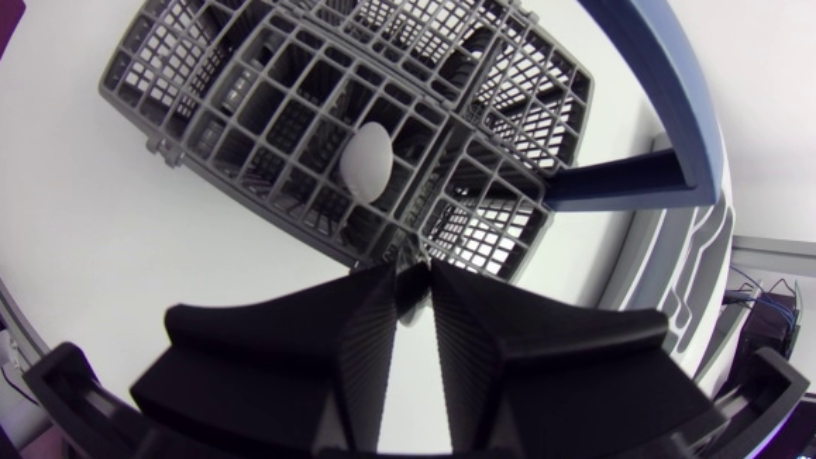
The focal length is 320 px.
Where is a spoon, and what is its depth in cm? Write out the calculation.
Pixel: (367, 162)
Edges: (351, 195), (385, 128)
Span in pixels = sqrt((385 - 351)**2 + (195 - 128)**2) = 75 px
Physical span ~ 2.4 cm
Depth = focal length * physical span / span in pixels = 320 * 2.4 / 75 = 10.2 cm
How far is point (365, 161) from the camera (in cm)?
9.6
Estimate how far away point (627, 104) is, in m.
0.328
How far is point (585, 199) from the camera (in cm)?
11.3
